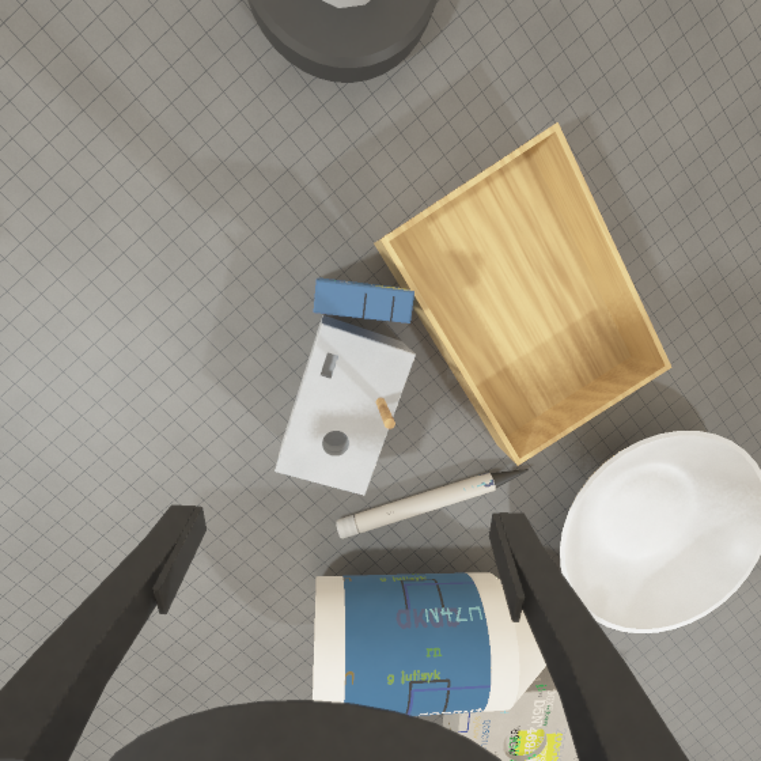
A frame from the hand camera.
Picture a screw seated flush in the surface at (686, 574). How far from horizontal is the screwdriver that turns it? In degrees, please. ~54°.
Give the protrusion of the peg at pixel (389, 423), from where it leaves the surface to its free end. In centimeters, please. ~3.3 centimetres.
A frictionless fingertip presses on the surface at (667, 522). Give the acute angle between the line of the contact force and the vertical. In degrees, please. ~0°.
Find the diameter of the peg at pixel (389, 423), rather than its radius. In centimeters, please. ~0.4 centimetres.
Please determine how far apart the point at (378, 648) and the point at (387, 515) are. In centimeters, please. ~6.7 centimetres.
